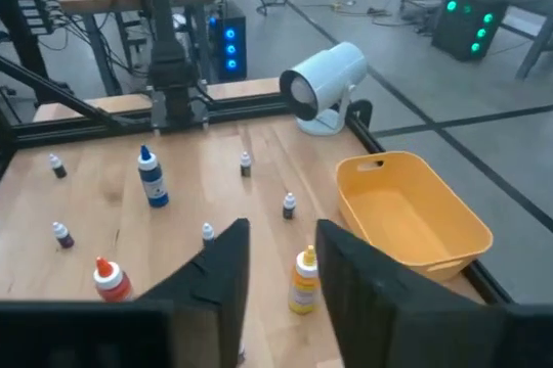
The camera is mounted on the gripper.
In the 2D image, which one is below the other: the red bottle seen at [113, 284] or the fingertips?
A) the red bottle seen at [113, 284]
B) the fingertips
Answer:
A)
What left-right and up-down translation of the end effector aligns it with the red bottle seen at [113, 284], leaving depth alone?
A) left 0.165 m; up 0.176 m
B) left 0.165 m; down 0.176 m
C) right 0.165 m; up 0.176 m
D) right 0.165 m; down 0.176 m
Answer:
B)
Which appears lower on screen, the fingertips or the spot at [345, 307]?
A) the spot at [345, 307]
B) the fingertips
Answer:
A)
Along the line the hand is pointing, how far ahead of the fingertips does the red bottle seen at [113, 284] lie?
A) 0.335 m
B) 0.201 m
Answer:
B)
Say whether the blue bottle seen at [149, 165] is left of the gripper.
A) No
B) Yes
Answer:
B)
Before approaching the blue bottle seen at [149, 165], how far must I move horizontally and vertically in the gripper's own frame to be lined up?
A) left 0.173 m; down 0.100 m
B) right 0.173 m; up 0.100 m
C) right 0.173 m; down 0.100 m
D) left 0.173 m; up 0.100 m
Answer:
A)
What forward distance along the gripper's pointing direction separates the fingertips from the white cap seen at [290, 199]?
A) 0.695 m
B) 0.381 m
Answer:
B)
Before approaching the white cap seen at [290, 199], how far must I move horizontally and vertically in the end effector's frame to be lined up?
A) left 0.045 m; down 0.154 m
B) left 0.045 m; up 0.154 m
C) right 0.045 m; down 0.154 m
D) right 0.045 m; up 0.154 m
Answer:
C)
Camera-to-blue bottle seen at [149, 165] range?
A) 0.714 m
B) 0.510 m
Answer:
B)
